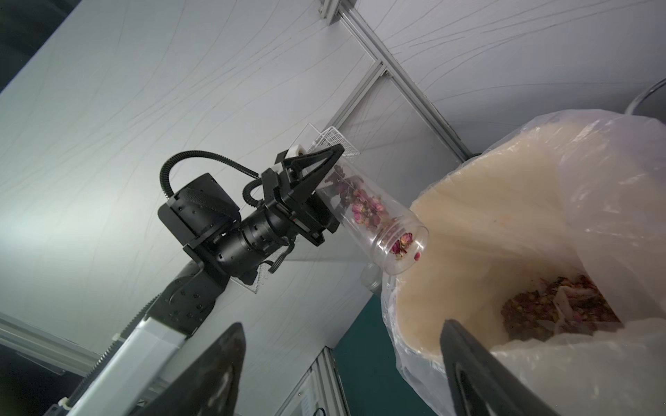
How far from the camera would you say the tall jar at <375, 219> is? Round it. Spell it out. nine inches
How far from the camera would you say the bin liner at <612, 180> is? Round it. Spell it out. five inches
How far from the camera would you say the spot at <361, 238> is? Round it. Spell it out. nine inches
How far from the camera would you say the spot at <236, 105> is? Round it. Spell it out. twenty-three inches
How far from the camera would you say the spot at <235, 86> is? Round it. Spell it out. twenty-three inches
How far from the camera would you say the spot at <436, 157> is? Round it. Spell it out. twenty-nine inches
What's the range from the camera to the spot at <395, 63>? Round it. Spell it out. twenty-six inches
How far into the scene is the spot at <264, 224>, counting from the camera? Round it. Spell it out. eleven inches
